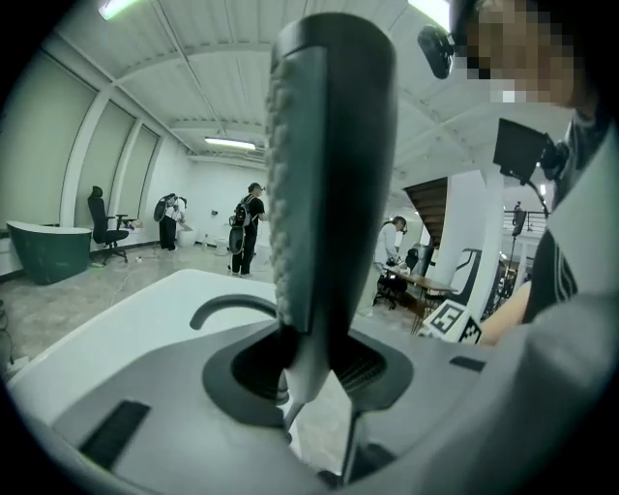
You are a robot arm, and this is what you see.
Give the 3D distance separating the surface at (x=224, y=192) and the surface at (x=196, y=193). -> 2.9 feet
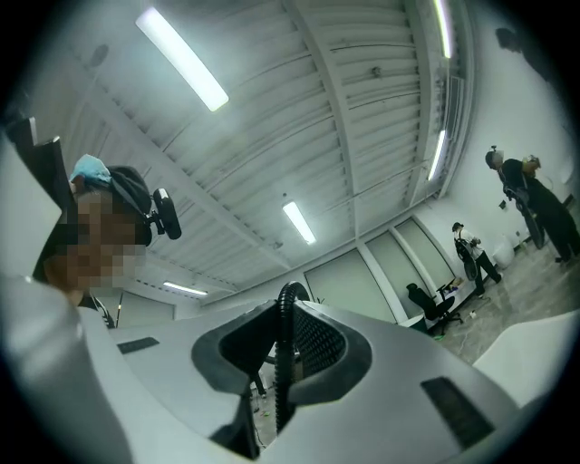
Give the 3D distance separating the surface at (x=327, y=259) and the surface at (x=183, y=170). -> 11.1 feet
